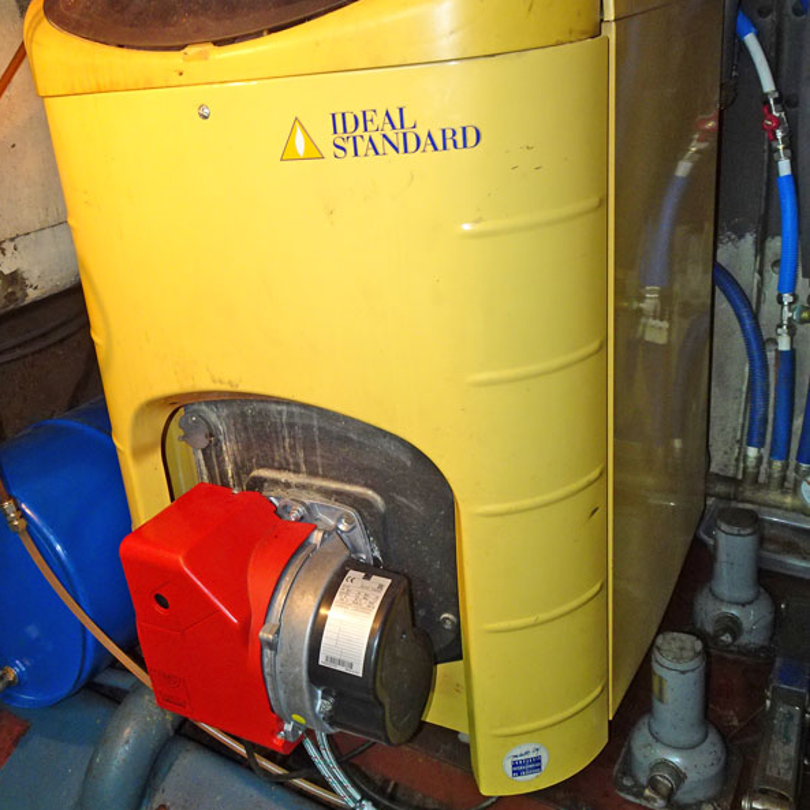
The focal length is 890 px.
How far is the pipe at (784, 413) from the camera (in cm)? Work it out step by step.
Opposite edges: (787, 349), (779, 461)
Real size ≈ 16.8 cm
Size in pixels = √((787 - 779)² + (461 - 349)²) = 112 px
Distance from the camera = focal length · real size / size in pixels = 890 · 16.8 / 112 = 133.5 cm
